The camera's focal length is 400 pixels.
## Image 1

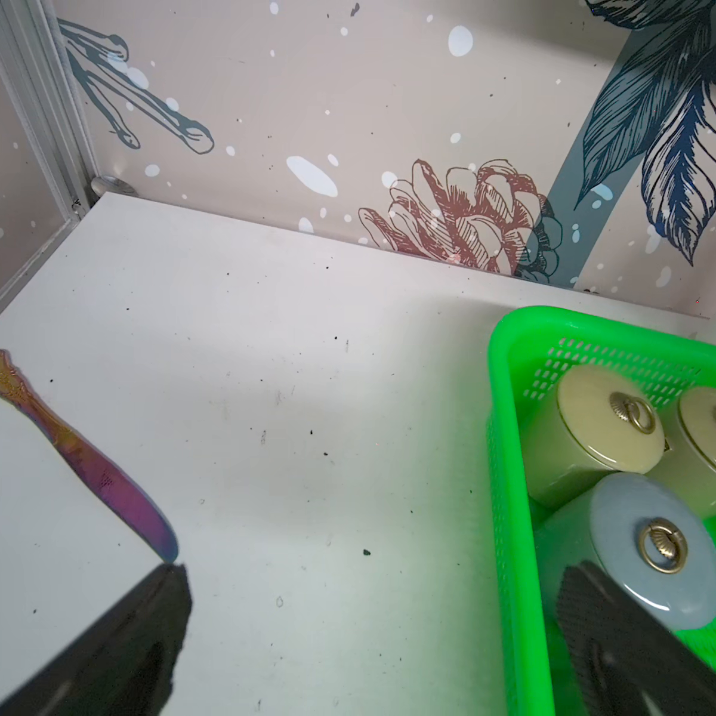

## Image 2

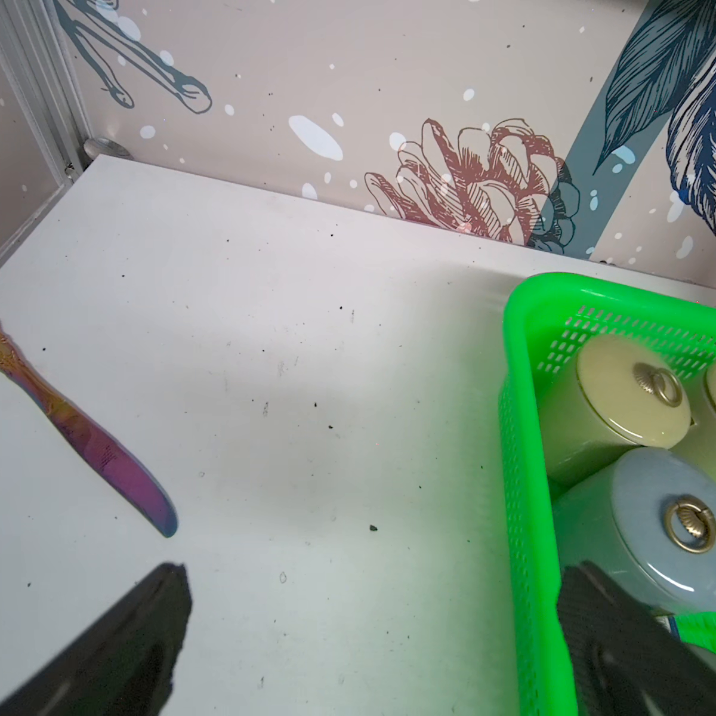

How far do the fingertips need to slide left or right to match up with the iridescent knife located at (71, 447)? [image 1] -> 0.218 meters left.
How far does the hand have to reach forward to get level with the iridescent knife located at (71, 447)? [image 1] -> 0.164 meters.
